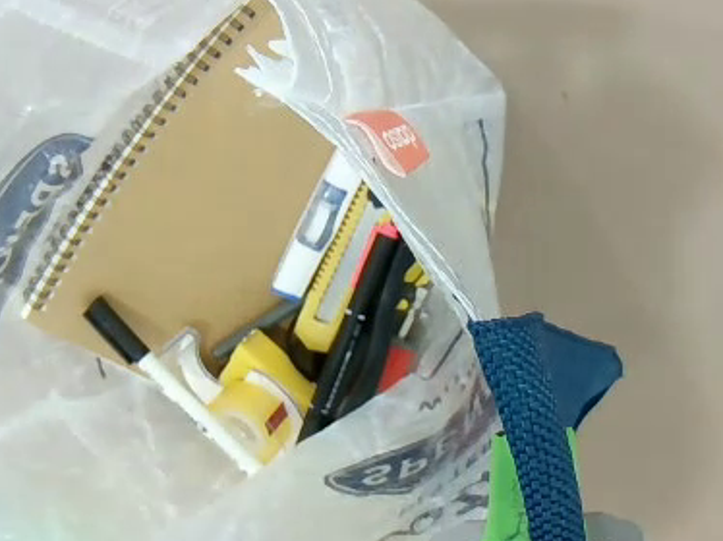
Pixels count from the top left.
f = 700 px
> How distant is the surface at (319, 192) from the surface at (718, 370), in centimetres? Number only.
24.1
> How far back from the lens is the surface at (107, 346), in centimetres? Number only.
35.2
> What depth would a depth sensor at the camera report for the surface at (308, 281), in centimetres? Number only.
36.7
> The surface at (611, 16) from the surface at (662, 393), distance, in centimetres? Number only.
21.1
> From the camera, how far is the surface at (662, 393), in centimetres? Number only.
36.4
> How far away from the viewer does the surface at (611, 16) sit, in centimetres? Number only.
33.2
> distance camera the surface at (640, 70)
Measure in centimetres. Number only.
33.4
